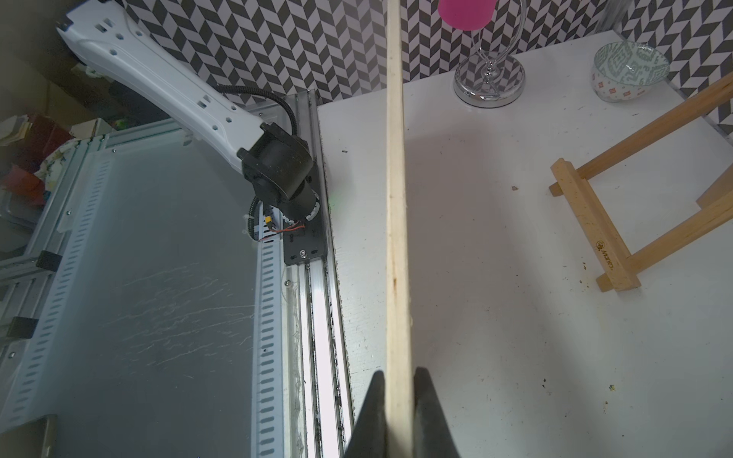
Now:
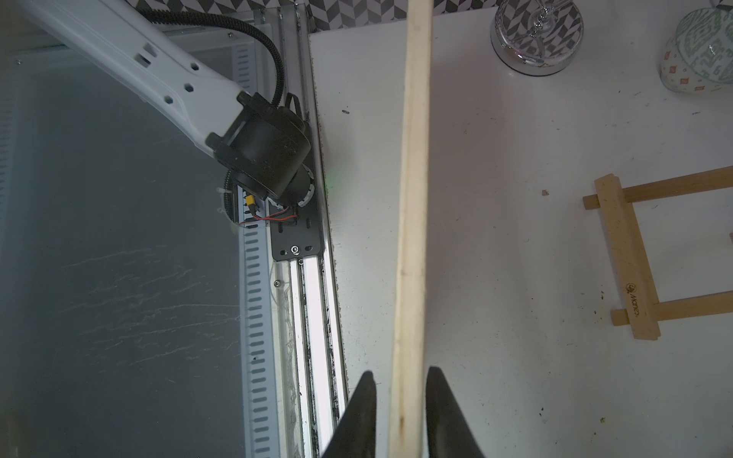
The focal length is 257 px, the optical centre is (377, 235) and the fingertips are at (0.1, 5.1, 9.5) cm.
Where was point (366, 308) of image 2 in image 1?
[364, 299]
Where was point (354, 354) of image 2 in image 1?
[354, 340]
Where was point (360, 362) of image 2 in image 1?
[360, 347]
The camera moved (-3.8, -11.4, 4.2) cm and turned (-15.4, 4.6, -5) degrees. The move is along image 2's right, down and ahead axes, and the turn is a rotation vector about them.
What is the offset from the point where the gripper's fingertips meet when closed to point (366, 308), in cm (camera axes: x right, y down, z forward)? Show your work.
Same point in image 1: (364, 299)
Lens distortion: small
Without the rotation = (364, 299) rotated by (15.4, -4.6, 5) degrees = (341, 227)
Disparity in y = 227 - 308 = -81 px
Pixels from centre = 227 - 235 = -8 px
Depth = (focal length × move down - pixels from centre × move ahead) / disparity = (257 × (-11.4) - (-8) × 4.2) / (-81) = (-2929.8 - (-33.6)) / (-81) = -2896.2 / (-81) = 35.8 cm
Right of the camera ≈ -1.6 cm
Down from the camera ≈ 9.4 cm
Offset = (right, down, depth) - fingertips = (-1.6, 9.4, 35.8) - (0.1, 5.1, 9.5) = (-1.7, 4.3, 26.3) cm
Is that point where the fingertips would close? no
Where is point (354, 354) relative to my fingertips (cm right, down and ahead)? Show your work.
Same point in image 1: (354, 340)
Lens distortion: small
Without the rotation = (354, 340) rotated by (15.4, -4.6, 5) degrees = (329, 263)
Disparity in y = 263 - 354 = -91 px
Pixels from centre = 263 - 235 = 28 px
Depth = (focal length × move down - pixels from centre × move ahead) / disparity = (257 × (-11.4) - 28 × 4.2) / (-91) = (-2929.8 - 117.6) / (-91) = -3047.4 / (-91) = 33.5 cm
Right of the camera ≈ -3.0 cm
Down from the camera ≈ 14.4 cm
Offset = (right, down, depth) - fingertips = (-3.0, 14.4, 33.5) - (0.1, 5.1, 9.5) = (-3.1, 9.3, 24.0) cm
Is that point where the fingertips would close? no
